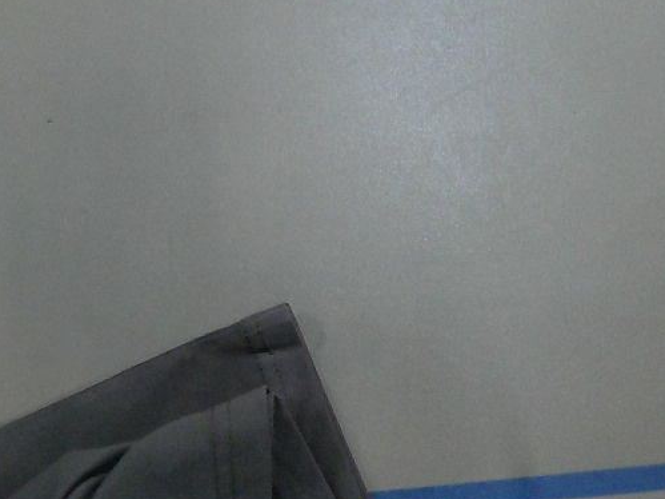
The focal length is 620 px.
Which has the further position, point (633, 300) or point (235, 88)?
point (235, 88)

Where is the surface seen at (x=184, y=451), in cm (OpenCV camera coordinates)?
(-6.2, 8.4, 25.4)

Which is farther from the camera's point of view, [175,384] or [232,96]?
[232,96]

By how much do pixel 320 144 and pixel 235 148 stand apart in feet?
0.133

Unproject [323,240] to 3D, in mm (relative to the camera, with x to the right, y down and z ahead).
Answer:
(-4, -4, 279)

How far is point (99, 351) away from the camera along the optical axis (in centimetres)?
26.7

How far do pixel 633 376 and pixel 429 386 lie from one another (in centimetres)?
8.5

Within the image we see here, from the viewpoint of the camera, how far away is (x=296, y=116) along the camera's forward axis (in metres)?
0.296

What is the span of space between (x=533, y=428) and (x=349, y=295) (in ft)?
0.309

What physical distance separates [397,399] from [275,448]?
55 millimetres

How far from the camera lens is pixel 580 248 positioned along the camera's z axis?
0.276 m

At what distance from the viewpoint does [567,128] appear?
29.1 cm

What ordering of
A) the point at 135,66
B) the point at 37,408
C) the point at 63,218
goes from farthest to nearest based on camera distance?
the point at 135,66 > the point at 63,218 > the point at 37,408

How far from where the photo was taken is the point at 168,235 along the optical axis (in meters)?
0.281

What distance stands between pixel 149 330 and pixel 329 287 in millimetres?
81

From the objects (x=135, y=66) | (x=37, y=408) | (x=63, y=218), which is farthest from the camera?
(x=135, y=66)

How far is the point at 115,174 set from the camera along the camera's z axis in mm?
289

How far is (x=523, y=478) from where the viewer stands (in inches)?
9.85

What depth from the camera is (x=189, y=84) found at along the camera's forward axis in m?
0.301

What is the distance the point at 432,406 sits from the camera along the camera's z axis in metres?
0.259

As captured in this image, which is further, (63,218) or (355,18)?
(355,18)

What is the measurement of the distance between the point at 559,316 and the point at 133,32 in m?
0.245

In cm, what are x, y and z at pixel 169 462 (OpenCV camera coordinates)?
(-6.7, 8.8, 25.3)
